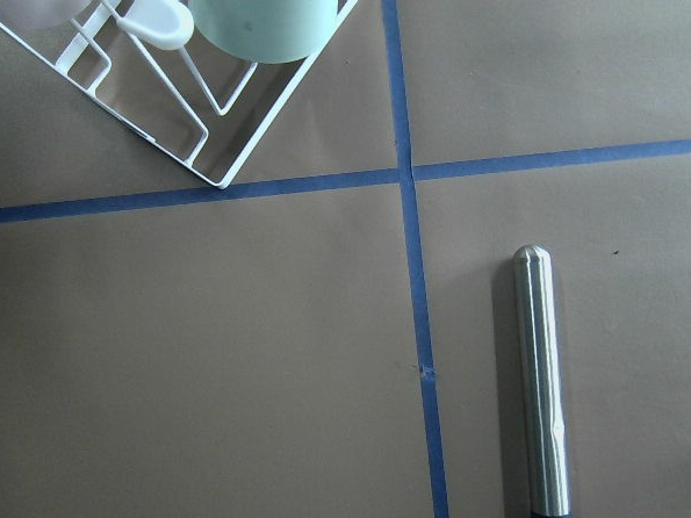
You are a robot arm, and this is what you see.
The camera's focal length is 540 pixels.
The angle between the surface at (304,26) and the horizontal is 64 deg.
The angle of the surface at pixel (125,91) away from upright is 88 deg.
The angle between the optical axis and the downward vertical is 2 deg.
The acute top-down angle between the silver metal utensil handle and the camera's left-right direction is 86 deg.
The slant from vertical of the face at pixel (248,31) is 29 deg.
